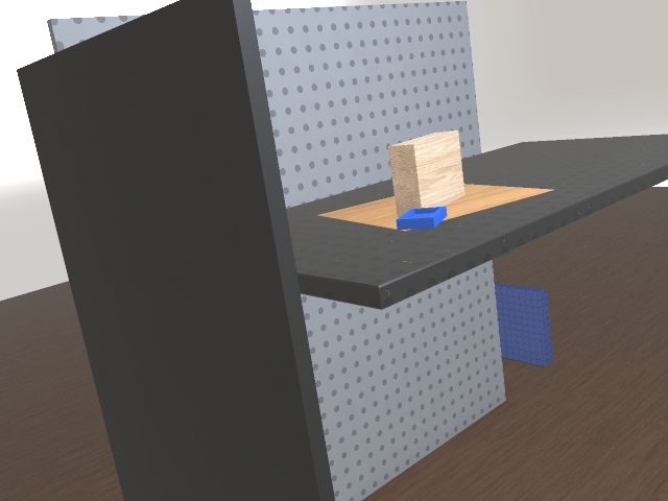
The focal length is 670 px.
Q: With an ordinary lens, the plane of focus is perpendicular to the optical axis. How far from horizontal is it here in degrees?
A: 77°
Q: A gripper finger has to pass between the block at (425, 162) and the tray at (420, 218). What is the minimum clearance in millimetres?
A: 7 millimeters
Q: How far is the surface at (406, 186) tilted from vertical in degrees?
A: 0°
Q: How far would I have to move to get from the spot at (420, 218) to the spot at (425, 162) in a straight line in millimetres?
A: 140 millimeters
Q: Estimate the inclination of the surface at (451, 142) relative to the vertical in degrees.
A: 0°
